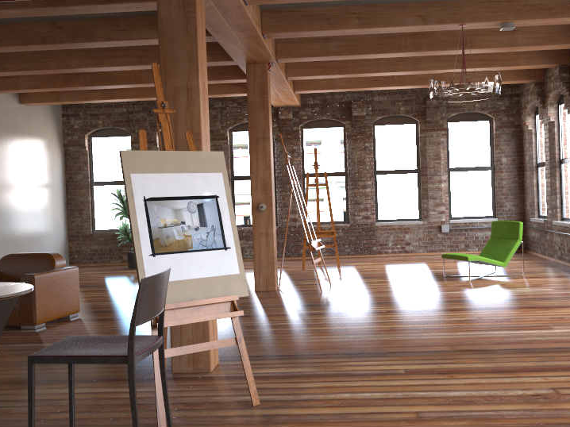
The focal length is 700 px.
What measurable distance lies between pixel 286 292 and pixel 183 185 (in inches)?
203

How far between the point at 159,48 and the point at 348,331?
3.03 metres

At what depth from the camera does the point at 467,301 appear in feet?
25.8

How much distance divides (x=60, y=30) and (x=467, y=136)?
866 cm

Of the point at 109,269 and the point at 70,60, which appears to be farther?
the point at 109,269

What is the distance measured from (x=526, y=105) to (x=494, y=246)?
417 cm

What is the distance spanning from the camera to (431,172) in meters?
14.0

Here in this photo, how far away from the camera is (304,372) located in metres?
5.01

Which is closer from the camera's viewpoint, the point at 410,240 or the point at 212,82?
the point at 212,82

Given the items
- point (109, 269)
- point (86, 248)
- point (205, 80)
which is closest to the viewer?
point (205, 80)

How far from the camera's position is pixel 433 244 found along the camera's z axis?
46.2 ft

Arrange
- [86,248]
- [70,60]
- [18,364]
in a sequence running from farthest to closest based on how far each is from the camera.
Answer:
1. [86,248]
2. [70,60]
3. [18,364]

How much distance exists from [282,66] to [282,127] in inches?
152

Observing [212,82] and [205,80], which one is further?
[212,82]

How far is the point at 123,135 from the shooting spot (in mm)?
14764

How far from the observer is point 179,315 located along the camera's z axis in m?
4.13

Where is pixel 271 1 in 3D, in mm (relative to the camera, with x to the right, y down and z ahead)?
(-124, -2019, 6706)

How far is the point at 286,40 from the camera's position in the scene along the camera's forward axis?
30.9ft

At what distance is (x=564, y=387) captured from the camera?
4322 mm

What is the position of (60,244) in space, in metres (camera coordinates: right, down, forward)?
(-4.52, 0.62, 14.41)

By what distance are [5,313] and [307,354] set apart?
3.04 meters

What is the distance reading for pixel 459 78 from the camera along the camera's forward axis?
7489 mm

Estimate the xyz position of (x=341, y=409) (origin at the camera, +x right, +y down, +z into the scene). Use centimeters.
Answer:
(33, 114, 411)
